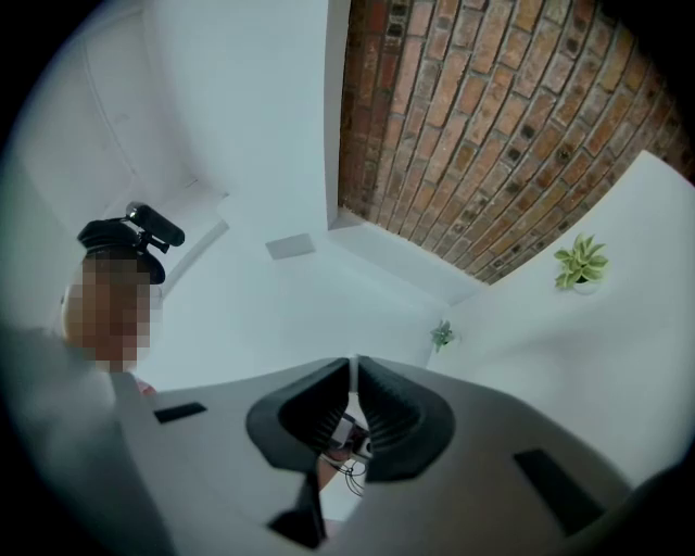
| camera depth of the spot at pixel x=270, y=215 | 30.5 inches. |
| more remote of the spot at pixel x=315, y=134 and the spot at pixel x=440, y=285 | The spot at pixel x=440, y=285. |
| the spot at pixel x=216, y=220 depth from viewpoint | 33.5 inches. |
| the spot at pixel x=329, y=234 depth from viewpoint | 29.7 inches. |
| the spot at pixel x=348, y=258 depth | 29.9 inches. |
